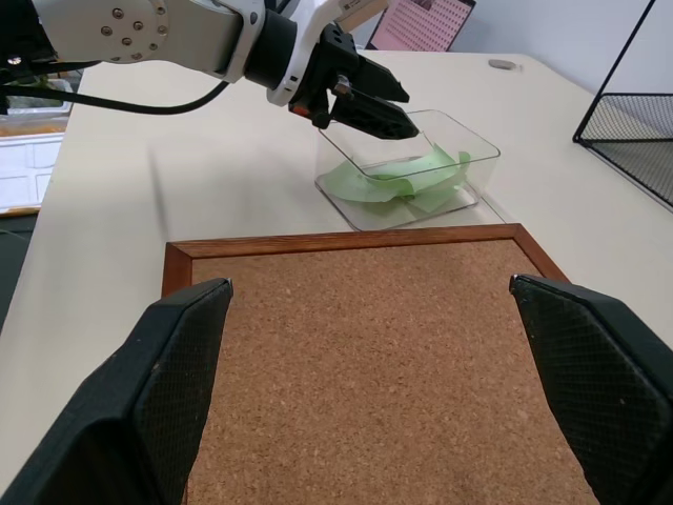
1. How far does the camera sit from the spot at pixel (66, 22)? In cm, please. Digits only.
21.9
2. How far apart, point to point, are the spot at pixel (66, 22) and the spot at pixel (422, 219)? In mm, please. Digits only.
283
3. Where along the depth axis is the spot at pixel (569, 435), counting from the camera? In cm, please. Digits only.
7.9
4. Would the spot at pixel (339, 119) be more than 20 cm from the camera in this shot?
Yes.
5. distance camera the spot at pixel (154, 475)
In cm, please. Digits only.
6.0
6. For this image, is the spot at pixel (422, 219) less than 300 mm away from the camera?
No.
